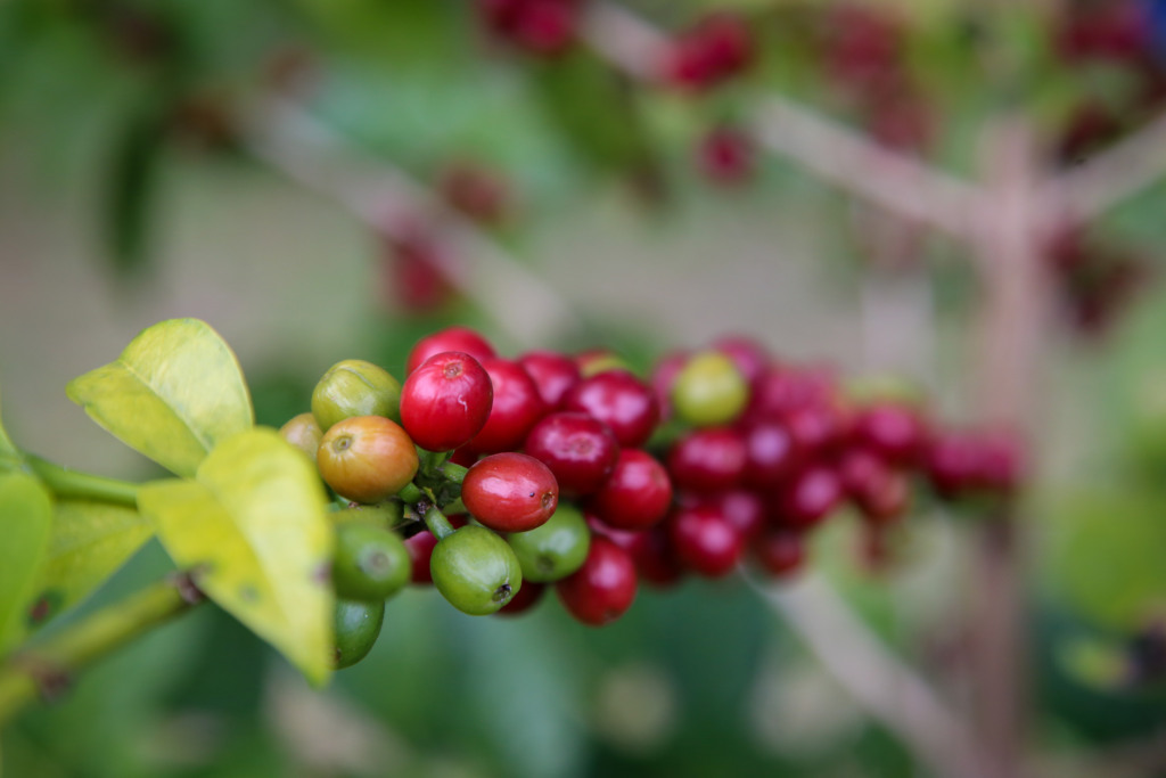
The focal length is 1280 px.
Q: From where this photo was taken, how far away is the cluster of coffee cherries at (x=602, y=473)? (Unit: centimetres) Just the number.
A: 19.8
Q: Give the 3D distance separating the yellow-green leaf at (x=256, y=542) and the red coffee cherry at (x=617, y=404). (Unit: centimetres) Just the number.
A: 7.7
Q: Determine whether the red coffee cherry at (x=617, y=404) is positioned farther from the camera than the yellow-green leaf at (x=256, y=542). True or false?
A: true
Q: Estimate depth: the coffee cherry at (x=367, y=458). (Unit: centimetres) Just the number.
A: 17.2
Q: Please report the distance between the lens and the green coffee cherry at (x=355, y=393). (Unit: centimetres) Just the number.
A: 18.7
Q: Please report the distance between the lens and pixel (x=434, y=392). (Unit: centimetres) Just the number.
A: 17.8
